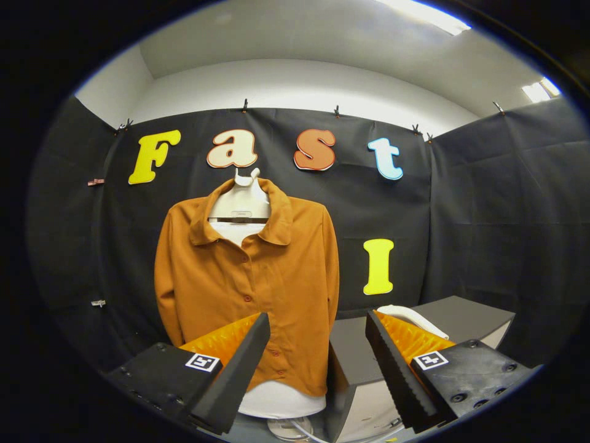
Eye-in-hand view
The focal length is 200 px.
Q: Tell me how far into the scene the garment steamer seen at [413, 318] sits, measured from the camera.
A: ~0.400m
Q: What is the distance between the white mannequin torso seen at [241, 206] and the grey cabinet seen at [462, 317], measured point to point?
A: ~0.718m
Q: I want to know how far the spot at pixel [424, 152] is from the camera.
A: ~1.066m
Q: Let me know whether the white mannequin torso seen at [241, 206] is farther from the camera than 0.8m.
A: no
Q: distance camera the orange button-up shirt seen at [247, 277]
A: ~0.390m
